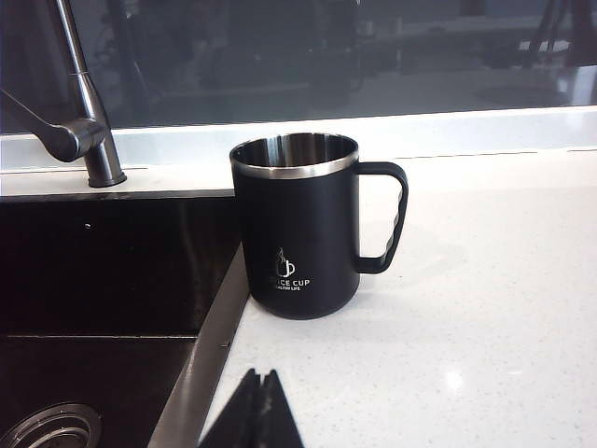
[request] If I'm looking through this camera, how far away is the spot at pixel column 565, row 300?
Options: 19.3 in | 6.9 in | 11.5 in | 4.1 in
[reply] 11.5 in
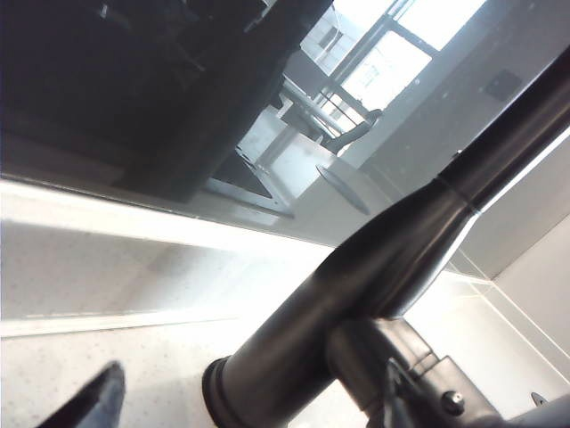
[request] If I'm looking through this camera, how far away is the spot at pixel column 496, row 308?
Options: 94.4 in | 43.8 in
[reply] 43.8 in
